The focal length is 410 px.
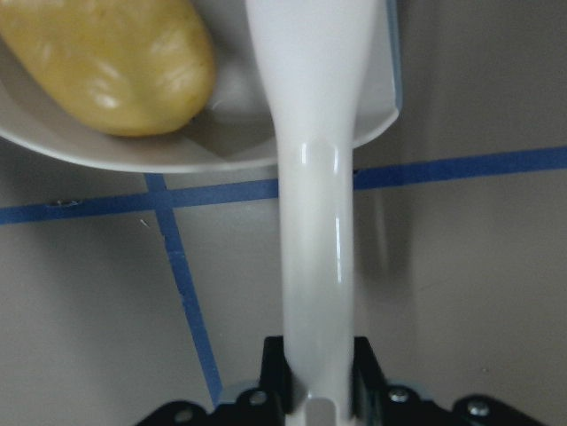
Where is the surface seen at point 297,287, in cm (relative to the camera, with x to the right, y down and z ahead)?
(0.4, 2.2, 12.5)

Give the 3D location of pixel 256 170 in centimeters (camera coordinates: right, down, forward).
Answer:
(-1.3, -2.0, 19.4)

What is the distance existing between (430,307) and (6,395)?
11.50 inches

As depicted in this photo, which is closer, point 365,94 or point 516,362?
point 365,94

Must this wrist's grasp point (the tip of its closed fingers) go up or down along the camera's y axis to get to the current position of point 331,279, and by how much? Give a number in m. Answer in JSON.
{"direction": "up", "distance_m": 0.039}

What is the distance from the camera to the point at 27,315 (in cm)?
25.2

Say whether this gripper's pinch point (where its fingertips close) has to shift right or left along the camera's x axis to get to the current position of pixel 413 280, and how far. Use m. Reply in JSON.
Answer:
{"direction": "right", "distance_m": 0.053}

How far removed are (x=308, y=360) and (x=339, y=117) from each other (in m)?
0.074

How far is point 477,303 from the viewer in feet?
0.684

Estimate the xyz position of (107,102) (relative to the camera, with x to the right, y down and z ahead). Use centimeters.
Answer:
(-6.4, -4.0, 14.8)

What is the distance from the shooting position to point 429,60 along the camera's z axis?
0.542ft

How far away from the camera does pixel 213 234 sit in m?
0.211

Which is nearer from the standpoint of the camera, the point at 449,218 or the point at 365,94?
the point at 365,94

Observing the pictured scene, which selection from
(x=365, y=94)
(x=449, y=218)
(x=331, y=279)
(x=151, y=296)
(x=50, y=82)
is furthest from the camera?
(x=151, y=296)

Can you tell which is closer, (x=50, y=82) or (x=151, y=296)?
(x=50, y=82)

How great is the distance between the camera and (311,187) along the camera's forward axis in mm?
119

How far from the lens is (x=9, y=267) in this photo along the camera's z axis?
23.8 cm

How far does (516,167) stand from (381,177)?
0.057 meters

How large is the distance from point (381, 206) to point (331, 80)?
0.093 metres

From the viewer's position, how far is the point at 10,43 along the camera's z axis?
14.7cm

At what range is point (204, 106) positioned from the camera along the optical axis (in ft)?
0.568

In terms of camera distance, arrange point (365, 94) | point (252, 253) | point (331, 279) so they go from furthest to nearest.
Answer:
point (252, 253), point (365, 94), point (331, 279)

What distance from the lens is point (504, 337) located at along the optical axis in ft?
0.705

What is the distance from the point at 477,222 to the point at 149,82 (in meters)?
0.153

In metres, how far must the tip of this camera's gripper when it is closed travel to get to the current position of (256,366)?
0.095

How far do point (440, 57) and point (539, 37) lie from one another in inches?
1.44

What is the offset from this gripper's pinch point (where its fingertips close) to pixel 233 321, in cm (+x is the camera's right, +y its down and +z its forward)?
(-4.1, 0.3, 7.3)
